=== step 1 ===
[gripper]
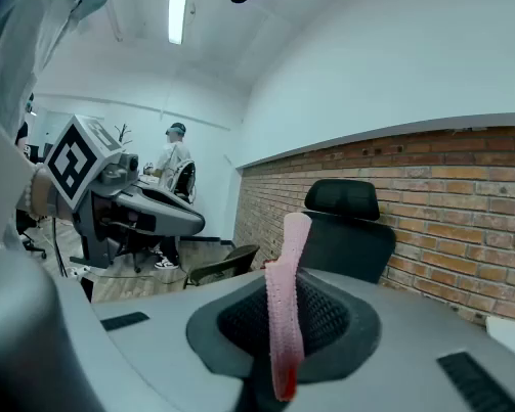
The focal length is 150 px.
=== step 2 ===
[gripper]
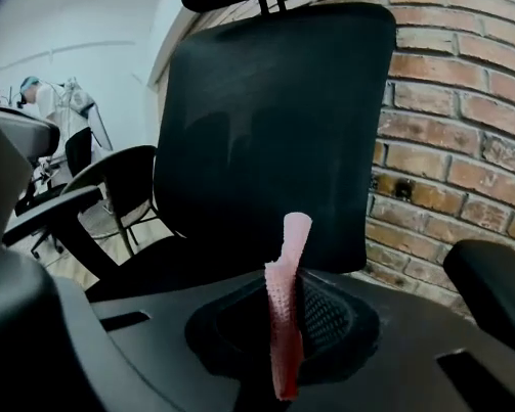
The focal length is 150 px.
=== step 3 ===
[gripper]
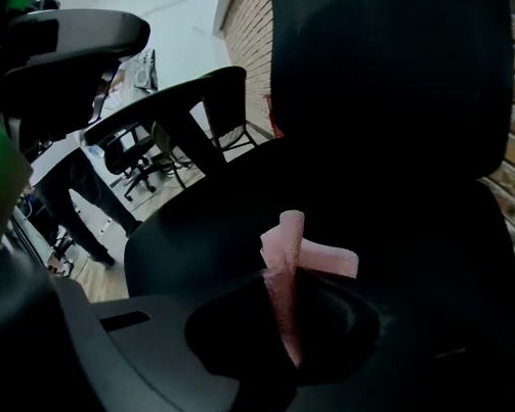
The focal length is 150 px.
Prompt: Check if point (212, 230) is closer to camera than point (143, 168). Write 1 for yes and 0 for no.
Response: 1

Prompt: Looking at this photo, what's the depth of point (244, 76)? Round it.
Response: Approx. 57 centimetres.

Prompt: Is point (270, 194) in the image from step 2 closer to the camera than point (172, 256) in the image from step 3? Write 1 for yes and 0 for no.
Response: 0

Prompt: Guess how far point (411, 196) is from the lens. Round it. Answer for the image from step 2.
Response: Approx. 21 centimetres.

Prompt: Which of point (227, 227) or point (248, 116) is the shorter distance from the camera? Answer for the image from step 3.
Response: Point (227, 227).

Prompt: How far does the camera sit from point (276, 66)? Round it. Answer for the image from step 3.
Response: Approx. 26 centimetres.

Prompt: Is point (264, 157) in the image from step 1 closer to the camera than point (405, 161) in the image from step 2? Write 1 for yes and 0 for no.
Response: 0

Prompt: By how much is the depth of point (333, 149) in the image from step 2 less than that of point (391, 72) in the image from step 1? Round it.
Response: 21 centimetres.

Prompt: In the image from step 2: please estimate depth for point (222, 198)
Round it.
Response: Approx. 31 centimetres.

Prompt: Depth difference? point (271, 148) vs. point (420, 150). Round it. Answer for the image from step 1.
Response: Approx. 103 centimetres.

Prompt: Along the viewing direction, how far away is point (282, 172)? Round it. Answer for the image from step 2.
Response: Approx. 24 centimetres.

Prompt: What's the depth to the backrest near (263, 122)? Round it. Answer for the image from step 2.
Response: Approx. 24 centimetres.

